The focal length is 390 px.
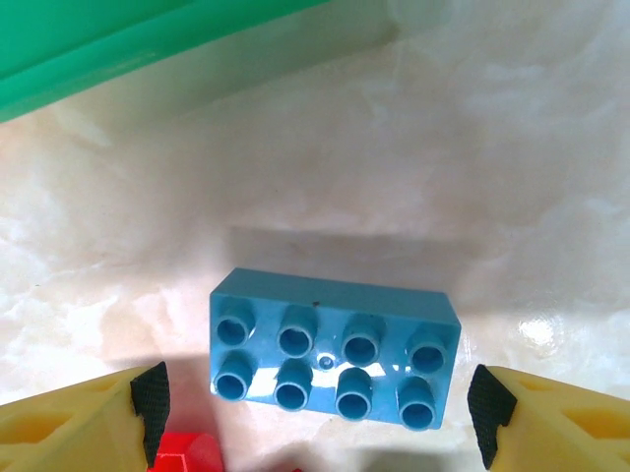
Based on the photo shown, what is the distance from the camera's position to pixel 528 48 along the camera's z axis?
92 millimetres

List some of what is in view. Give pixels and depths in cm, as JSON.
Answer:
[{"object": "eight-stud blue brick", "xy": [334, 349], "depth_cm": 10.0}]

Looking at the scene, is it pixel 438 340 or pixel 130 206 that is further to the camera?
pixel 130 206

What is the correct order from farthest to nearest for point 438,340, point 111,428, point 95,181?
point 95,181 → point 438,340 → point 111,428

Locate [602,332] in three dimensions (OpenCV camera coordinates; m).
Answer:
(0.081, 0.026, 0.108)

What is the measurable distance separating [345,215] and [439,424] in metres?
0.061

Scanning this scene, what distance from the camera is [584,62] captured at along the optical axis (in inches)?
3.61

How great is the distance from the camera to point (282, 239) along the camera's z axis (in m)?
0.113

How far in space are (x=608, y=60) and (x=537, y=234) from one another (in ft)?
0.145

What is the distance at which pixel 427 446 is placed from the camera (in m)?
0.126

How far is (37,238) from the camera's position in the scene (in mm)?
124

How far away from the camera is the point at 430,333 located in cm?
9.6

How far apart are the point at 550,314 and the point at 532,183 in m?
0.038

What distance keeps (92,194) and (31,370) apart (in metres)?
0.074

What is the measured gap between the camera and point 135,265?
0.400 feet

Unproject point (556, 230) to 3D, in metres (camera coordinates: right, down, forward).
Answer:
(0.065, -0.003, 0.103)

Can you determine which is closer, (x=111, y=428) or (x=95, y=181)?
(x=111, y=428)

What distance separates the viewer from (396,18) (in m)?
0.094
